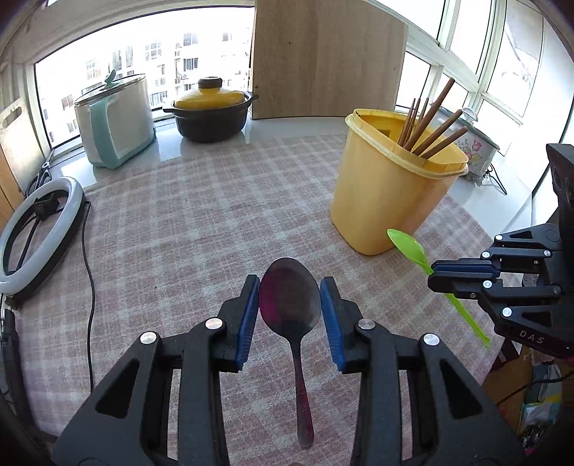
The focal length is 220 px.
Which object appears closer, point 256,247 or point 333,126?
point 256,247

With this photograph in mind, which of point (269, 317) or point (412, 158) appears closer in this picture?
point (269, 317)

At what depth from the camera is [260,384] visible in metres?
0.149

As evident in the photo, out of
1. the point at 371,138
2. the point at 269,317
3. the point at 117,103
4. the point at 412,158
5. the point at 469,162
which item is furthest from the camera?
the point at 469,162

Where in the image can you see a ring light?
(32,229)

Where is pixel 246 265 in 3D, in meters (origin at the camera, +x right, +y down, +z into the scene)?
(-0.043, 0.041, 0.227)

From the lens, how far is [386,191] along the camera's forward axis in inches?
7.19

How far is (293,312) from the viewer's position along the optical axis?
0.111 metres

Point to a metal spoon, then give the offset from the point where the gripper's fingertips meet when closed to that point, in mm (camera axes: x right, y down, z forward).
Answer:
(291, 304), offset (2, 7, -18)

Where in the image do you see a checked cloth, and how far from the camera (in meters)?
(201, 222), 0.257 meters

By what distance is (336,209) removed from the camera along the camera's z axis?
266mm

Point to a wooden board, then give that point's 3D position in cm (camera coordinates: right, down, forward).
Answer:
[327,57], at (10.4, -45.2, 45.9)

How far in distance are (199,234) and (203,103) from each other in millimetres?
256

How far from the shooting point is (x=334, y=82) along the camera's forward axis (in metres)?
0.520

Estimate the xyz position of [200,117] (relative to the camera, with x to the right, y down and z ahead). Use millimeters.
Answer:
(-156, -195, 337)

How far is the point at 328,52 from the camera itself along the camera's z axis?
449mm

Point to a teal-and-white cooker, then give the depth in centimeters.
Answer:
(115, 122), 25.5 centimeters

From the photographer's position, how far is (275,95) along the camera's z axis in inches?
18.95

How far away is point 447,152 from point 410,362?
261 millimetres

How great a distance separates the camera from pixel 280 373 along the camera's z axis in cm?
15.8

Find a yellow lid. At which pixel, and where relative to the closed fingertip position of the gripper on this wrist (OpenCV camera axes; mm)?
[210, 99], offset (-144, -269, 211)

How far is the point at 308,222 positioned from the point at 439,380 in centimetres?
24.3

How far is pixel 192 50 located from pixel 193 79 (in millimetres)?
90
